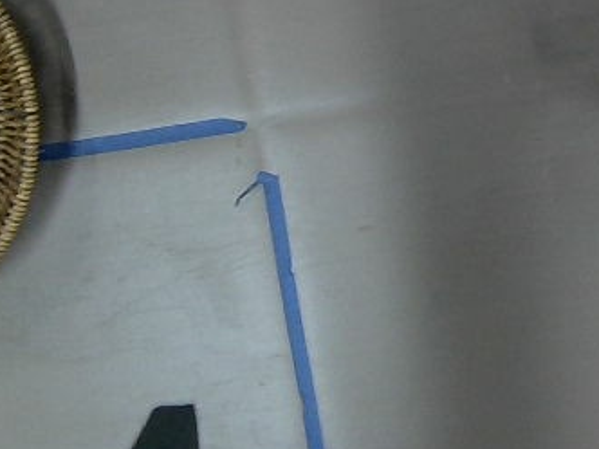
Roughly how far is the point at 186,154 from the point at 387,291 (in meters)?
0.143

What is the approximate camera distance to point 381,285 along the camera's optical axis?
0.502m

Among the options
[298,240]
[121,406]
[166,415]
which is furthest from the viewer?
[121,406]

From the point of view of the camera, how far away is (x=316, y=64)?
0.478 meters

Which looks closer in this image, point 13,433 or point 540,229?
point 540,229

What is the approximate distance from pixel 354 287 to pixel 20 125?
0.210m

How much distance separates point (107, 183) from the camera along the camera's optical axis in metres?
0.507

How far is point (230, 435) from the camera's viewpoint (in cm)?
53.3

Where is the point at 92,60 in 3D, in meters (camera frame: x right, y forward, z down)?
(-0.119, 0.492, -0.095)

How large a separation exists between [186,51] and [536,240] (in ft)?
0.757

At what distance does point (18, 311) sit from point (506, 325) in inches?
11.51

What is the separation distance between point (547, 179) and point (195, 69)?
213mm

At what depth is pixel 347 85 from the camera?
1.573 feet

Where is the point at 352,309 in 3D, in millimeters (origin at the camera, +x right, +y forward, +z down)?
(32, 507, 50)

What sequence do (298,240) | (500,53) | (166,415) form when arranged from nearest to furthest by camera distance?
(166,415)
(500,53)
(298,240)

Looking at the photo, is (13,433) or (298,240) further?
(13,433)

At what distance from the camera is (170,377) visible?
1.737ft

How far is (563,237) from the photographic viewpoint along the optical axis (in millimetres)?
483

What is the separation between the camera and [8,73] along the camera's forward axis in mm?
482

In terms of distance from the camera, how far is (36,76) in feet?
1.633

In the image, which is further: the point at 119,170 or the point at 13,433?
the point at 13,433

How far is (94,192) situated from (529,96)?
0.260 m

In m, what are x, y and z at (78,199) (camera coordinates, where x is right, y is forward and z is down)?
(-0.130, 0.511, -0.016)
